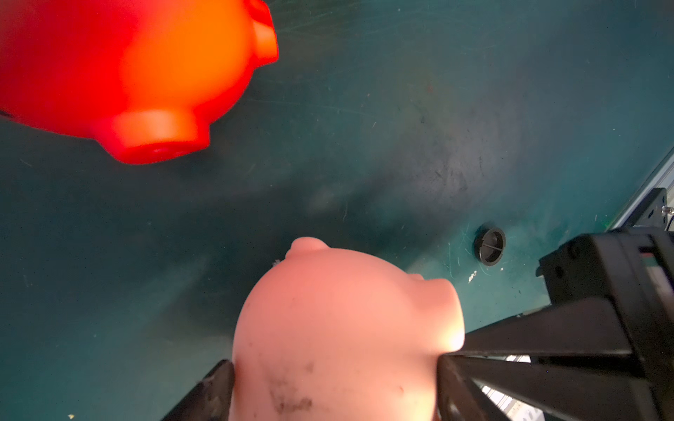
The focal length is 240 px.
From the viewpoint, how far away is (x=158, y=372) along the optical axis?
0.453ft

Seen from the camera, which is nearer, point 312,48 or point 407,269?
point 312,48

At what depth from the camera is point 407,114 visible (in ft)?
0.562

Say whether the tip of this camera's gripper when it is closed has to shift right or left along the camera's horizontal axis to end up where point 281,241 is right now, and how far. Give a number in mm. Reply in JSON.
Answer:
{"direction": "left", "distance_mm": 34}

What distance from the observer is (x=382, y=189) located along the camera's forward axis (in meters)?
0.174

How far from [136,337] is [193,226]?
66mm

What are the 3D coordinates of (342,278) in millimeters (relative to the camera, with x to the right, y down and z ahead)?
(3, 22, 93)

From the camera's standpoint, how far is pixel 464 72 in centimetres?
18.4

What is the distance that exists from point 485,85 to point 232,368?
0.248 metres

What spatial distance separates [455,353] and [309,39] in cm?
18.1

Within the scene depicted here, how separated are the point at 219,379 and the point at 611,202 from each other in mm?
453

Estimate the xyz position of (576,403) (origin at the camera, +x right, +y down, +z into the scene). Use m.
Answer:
(0.097, 0.069, 0.094)

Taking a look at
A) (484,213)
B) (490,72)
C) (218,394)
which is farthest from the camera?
(484,213)

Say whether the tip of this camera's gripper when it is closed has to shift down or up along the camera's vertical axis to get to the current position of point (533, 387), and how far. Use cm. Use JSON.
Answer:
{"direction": "down", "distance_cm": 1.9}

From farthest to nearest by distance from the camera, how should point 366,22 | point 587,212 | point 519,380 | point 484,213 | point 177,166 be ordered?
1. point 587,212
2. point 484,213
3. point 366,22
4. point 177,166
5. point 519,380

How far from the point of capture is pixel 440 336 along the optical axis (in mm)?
91

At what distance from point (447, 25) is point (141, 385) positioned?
11.71 inches

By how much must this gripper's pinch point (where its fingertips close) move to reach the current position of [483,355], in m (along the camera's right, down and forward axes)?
(0.073, 0.013, 0.019)

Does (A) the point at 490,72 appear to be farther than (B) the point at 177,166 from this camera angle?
Yes

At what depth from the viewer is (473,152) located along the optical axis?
0.200m

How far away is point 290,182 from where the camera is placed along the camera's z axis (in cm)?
14.8

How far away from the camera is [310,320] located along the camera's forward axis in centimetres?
8.6

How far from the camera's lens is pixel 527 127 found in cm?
22.0

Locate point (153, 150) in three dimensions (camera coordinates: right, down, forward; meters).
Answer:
(-0.058, -0.020, 0.075)

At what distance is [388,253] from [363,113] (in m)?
0.098

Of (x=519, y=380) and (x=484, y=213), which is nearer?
(x=519, y=380)

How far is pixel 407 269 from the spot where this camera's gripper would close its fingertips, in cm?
11.7
